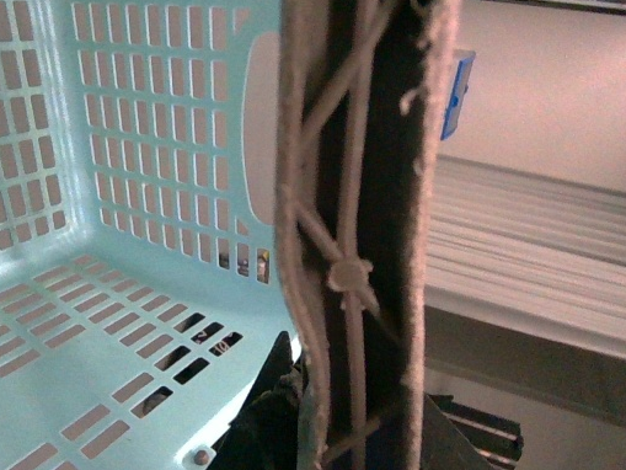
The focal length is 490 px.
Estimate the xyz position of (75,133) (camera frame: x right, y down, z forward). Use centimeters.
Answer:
(-16.4, -7.0, 33.1)

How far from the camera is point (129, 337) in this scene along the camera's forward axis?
283 mm

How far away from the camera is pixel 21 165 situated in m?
0.313

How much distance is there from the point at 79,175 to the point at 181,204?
0.092 m

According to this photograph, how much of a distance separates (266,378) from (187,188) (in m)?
0.236

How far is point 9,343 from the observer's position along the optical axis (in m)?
0.271

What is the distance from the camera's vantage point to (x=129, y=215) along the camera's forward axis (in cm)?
33.9

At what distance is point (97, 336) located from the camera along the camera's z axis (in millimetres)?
283

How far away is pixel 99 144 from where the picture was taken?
12.88 inches

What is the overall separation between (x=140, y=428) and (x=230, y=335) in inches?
2.96

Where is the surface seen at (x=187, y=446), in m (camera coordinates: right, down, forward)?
(-0.059, 0.099, 0.223)

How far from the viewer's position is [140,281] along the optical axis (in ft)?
1.069

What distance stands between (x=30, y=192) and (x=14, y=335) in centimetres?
10.1

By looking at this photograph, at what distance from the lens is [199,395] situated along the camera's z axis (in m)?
0.248

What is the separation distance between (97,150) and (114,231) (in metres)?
0.059

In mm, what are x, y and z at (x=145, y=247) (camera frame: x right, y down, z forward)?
(-118, 9, 338)

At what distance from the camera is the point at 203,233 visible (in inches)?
12.16

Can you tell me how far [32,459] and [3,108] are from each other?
0.688 feet
